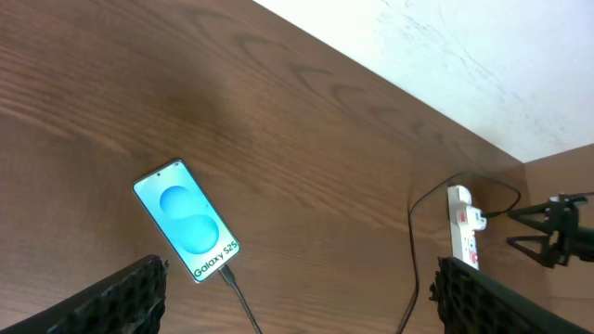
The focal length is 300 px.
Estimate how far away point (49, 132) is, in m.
0.333
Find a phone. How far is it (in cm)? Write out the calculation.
Location: (172, 196)
Edges: (154, 171), (220, 266)
Apparent size = sqrt((220 - 154)^2 + (266 - 171)^2) = 116 px
Real size ≈ 14.6 cm
Distance from the camera = focal length * real size / apparent size = 300 * 14.6 / 116 = 37.8 cm
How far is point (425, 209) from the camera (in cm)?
65.2
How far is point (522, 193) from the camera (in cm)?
93.1
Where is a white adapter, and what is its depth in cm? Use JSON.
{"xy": [467, 219], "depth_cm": 63.8}
